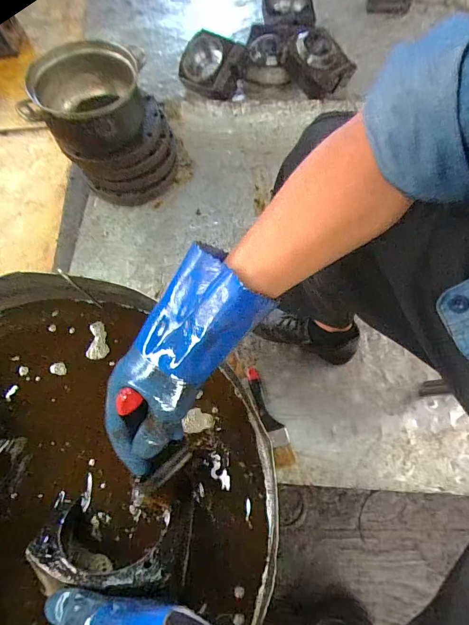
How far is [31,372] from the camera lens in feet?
1.706

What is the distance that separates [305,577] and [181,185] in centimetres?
99.8

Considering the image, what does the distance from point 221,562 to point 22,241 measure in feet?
3.219

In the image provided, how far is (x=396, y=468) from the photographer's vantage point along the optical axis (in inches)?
28.65

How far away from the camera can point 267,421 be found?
0.764m

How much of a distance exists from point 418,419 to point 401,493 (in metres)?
0.152

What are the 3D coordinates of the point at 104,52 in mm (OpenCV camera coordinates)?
(-303, -606, 861)

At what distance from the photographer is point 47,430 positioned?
19.10 inches

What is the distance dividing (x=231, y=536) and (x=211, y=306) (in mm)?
295

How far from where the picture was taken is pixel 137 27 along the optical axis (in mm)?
1478

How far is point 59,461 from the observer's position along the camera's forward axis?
0.470m

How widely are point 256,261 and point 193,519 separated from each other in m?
0.319

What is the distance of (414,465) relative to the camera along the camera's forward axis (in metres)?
0.730

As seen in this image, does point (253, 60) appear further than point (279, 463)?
Yes

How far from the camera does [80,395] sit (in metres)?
0.501

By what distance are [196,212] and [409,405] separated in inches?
28.43

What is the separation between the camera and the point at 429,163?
0.265m

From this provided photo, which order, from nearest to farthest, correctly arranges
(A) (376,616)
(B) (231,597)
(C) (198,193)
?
(B) (231,597), (A) (376,616), (C) (198,193)

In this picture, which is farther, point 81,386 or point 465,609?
point 81,386

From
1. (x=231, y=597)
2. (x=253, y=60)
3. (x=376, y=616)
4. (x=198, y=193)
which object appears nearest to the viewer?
(x=231, y=597)

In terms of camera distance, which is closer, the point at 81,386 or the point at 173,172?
the point at 81,386

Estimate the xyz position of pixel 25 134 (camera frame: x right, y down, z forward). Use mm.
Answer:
(-714, -609, 1263)

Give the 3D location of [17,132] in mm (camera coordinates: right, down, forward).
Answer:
(-754, -627, 1286)
